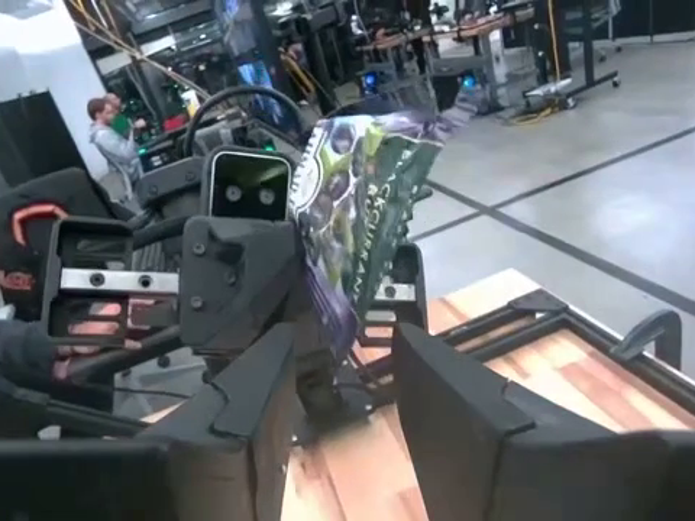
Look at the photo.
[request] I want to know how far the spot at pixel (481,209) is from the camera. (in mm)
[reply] 3168 mm from the camera.
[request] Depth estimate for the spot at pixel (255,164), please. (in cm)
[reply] 25.6 cm.
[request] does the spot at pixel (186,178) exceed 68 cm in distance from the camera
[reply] no
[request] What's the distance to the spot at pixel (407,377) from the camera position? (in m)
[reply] I'd estimate 0.097 m.
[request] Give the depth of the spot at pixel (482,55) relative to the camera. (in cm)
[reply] The spot at pixel (482,55) sits about 514.1 cm away.
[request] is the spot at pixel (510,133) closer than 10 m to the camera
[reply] yes
